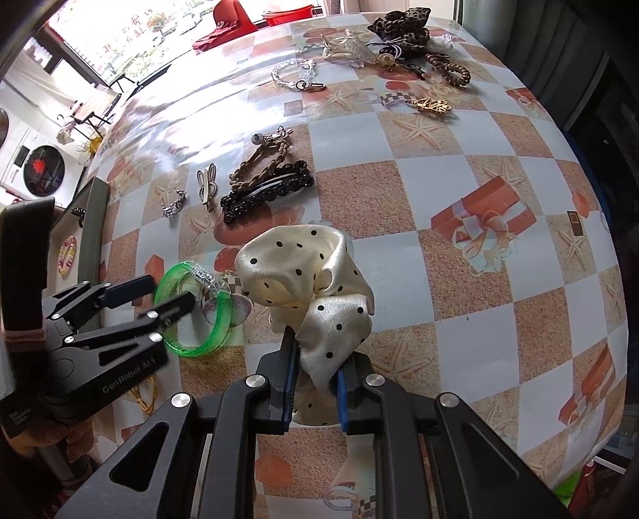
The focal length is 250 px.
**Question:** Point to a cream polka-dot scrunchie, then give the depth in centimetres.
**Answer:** (307,291), 9 cm

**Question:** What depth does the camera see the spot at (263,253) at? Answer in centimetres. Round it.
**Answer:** 10

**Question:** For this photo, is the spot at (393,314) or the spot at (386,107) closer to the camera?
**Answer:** spot at (393,314)

